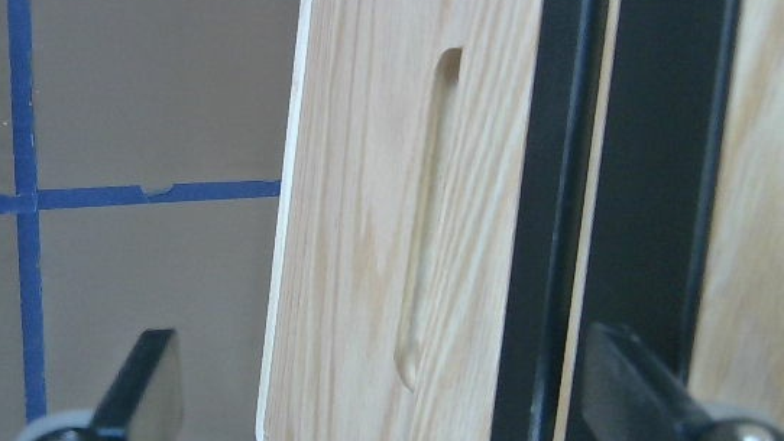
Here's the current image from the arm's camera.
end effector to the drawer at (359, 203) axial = 13.6 cm
